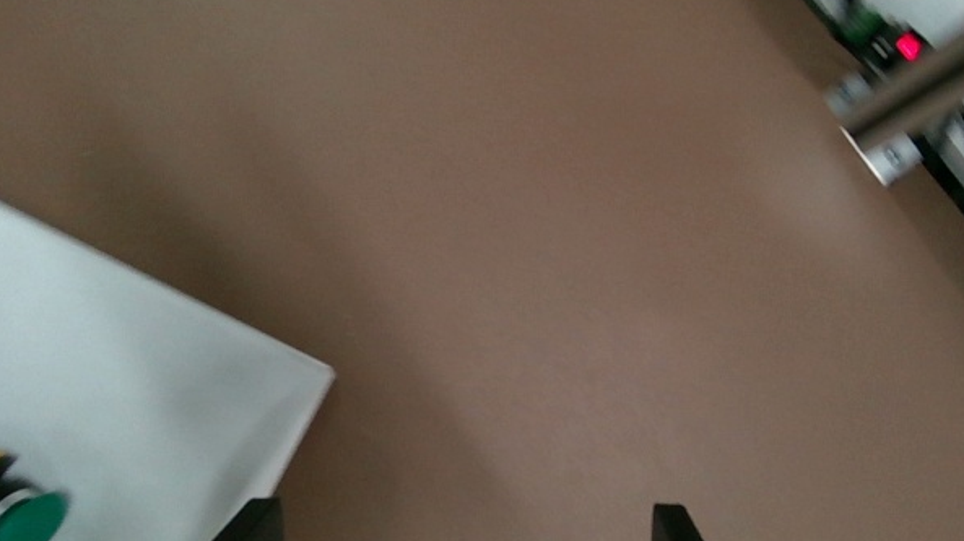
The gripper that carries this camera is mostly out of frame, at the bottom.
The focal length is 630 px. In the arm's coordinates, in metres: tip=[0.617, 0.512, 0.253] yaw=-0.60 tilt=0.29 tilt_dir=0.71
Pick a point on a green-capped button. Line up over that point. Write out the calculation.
Green-capped button: pixel (25, 530)
Spot straight below the gripper: (466, 444)
Error right in the image: about -0.224 m
Error up in the image: about -0.032 m
Image right, in the arm's axes = (cos(yaw), sin(yaw)) = (cos(-0.60), sin(-0.60)) = (0.825, -0.565)
Image up, in the arm's axes = (-sin(yaw), cos(yaw)) = (0.565, 0.825)
Move = error right * image right + error up * image up = -0.224 * (0.825, -0.565) + (-0.032) * (0.565, 0.825) = (-0.203, 0.100) m
Goal = tip + move = (0.617, 0.512) + (-0.203, 0.100) = (0.414, 0.612) m
Length of the move = sqrt((-0.203)^2 + 0.100^2) = 0.226 m
Lined up before moving (within 0.02 m)? 0.226 >= 0.02, so no
